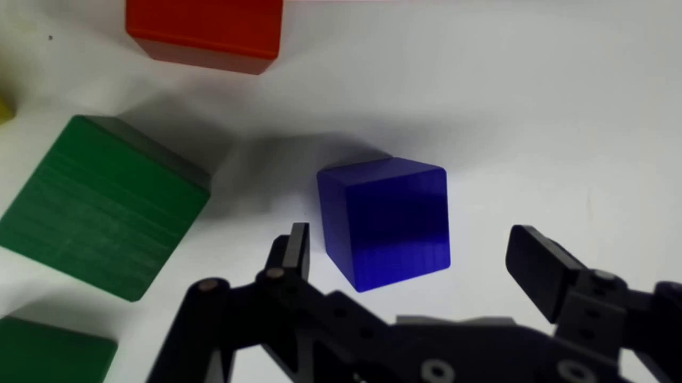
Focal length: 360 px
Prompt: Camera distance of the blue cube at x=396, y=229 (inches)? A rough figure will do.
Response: 6 inches

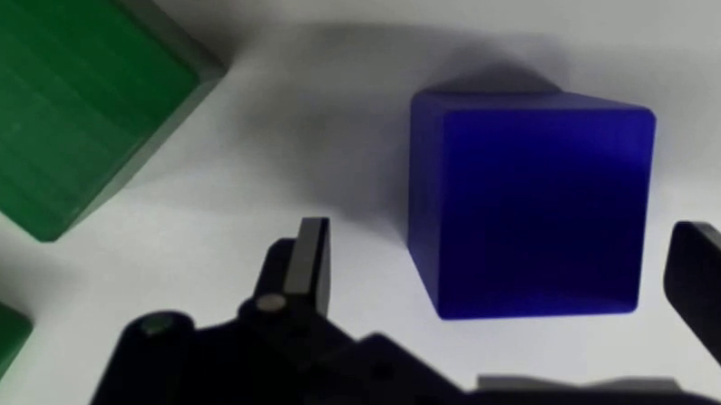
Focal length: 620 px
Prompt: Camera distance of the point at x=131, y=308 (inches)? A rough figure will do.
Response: 8 inches

